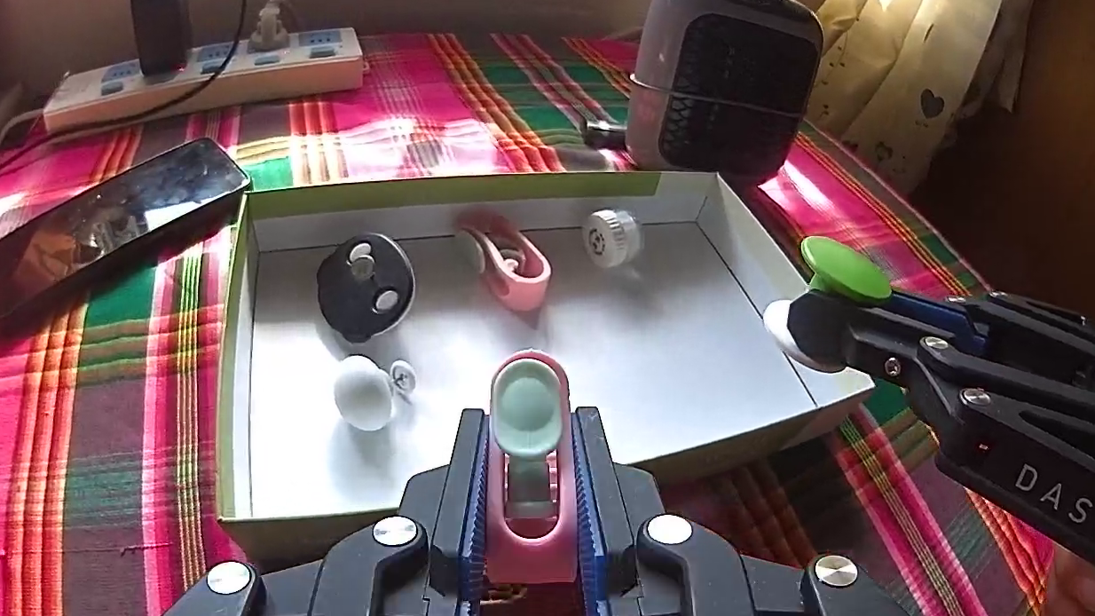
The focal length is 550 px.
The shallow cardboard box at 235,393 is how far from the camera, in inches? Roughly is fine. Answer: 6
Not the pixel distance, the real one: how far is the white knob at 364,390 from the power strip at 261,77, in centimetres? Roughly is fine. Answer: 28
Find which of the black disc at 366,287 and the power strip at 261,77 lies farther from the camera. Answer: power strip
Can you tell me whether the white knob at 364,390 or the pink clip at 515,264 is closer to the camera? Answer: white knob
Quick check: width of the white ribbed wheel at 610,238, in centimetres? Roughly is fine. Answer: 3
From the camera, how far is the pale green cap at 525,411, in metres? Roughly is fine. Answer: 0.11
